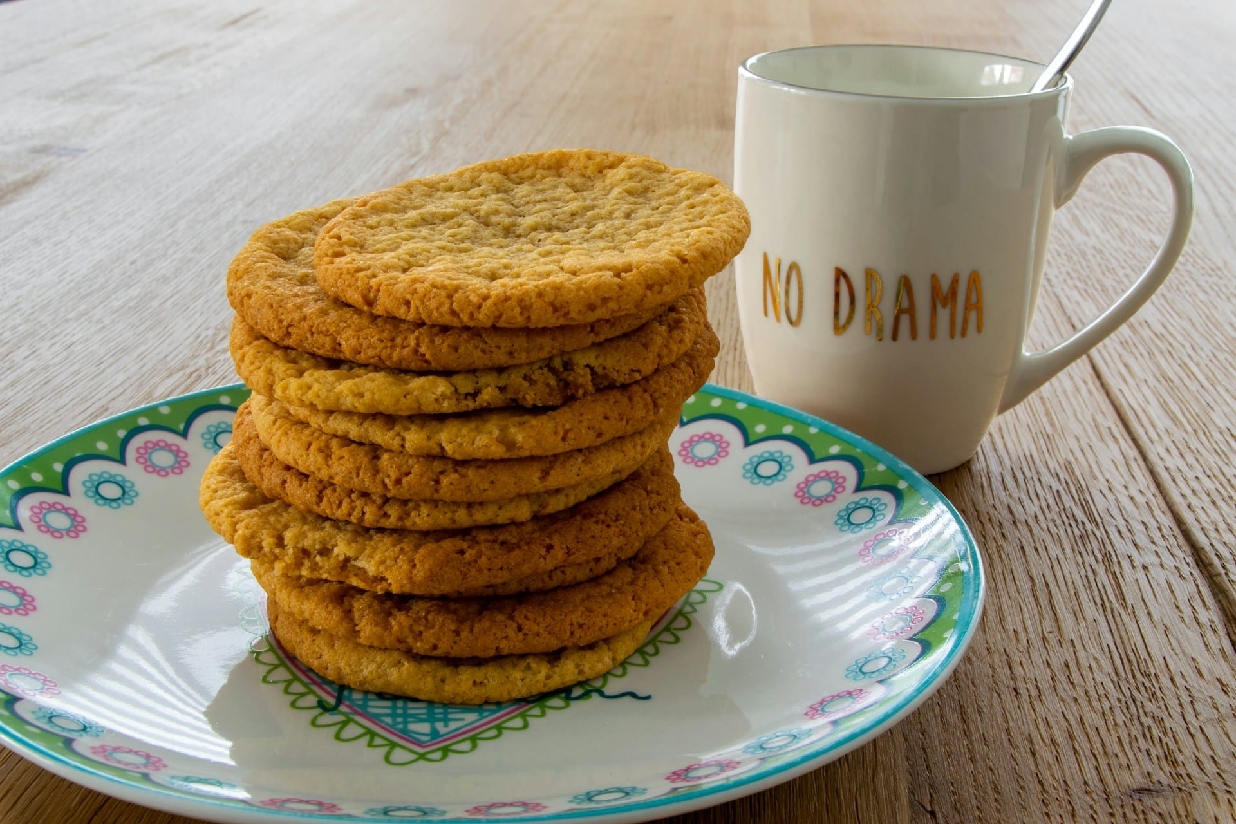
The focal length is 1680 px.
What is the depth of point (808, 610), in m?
0.35
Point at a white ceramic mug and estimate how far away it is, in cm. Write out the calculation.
Location: (912, 235)
Endpoints: (901, 454), (924, 49)
Apparent span = sqrt((924 - 901)^2 + (454 - 49)^2) = 406 px
True span: about 9.8 cm
Distance from the camera = focal length * true span / apparent span = 1680 * 9.8 / 406 = 40.6 cm
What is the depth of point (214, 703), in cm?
32.5
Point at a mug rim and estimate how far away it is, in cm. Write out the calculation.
Location: (901, 98)
Endpoints: (738, 65), (1072, 85)
Apparent span = sqrt((1072 - 738)^2 + (85 - 65)^2) = 335 px
True span: about 7.9 cm
Distance from the camera = focal length * true span / apparent span = 1680 * 7.9 / 335 = 39.6 cm
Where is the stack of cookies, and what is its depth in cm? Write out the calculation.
Location: (472, 421)
Endpoints: (342, 681), (606, 154)
Apparent span = sqrt((606 - 342)^2 + (681 - 154)^2) = 589 px
True span: about 11.6 cm
Distance from the camera = focal length * true span / apparent span = 1680 * 11.6 / 589 = 33.1 cm
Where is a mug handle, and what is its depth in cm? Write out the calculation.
Location: (1143, 284)
Endpoints: (1005, 411), (1156, 131)
Apparent span = sqrt((1156 - 1005)^2 + (411 - 131)^2) = 318 px
True span: about 7.6 cm
Distance from the camera = focal length * true span / apparent span = 1680 * 7.6 / 318 = 40.2 cm
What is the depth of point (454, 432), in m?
0.32
